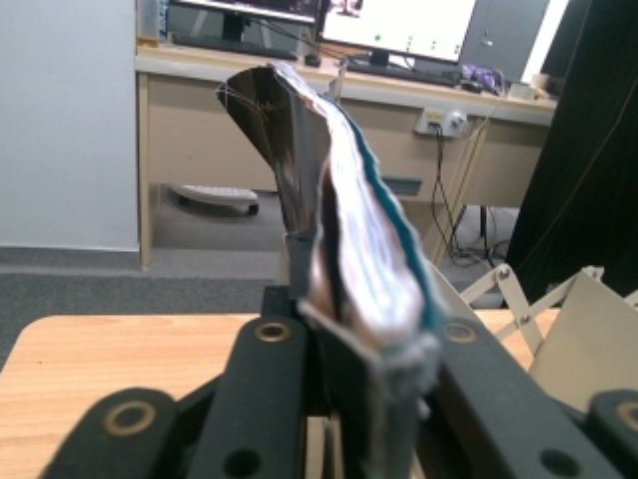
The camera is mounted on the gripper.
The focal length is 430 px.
Prompt: Looking from the camera, how much further away is the surface at 264,26 than the surface at 196,362? Use metres. Answer in JSON.
Response: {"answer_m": 1.36}

Prompt: Looking from the camera, how much further away is the surface at 521,28 than the surface at 254,282? Use metres. Answer in JSON.
Response: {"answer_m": 1.02}

Prompt: Looking from the camera, how much further away is the surface at 431,240 than the surface at 577,156? Use metres. Answer in JSON.
Response: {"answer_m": 0.43}

